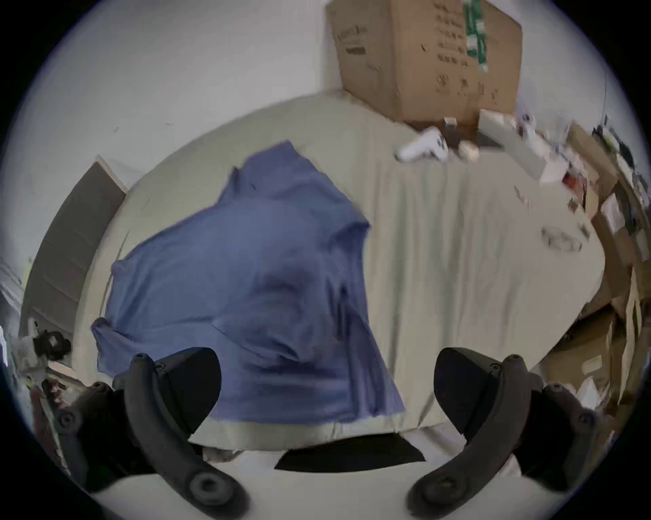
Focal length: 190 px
Operator: Which object, pixel <269, 205> or pixel <490, 266>, has more distance to the camera?
Robot: Pixel <269, 205>.
Operator: If you measured straight from pixel <492, 219> to pixel <269, 205> with a ruler, what would you get, in millimeters? A rough figure will do.
Robot: About 377 mm.
Operator: is pixel <247, 193> further away than 860 mm from cam
(Y/N)
Robot: N.
